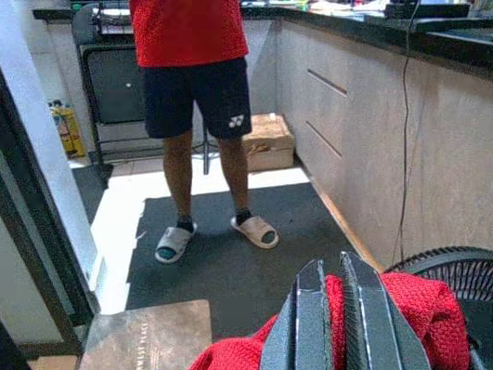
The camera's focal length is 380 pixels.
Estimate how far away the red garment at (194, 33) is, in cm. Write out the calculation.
Physical span ≈ 31.0 cm
Opposite edges: (135, 33), (243, 33)
Apparent span = 243 - 135 = 108 px
Depth = focal length * physical span / apparent span = 380 * 31.0 / 108 = 109.1 cm
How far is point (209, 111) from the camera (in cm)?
117.6
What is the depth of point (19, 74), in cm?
87.7
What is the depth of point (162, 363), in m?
0.977
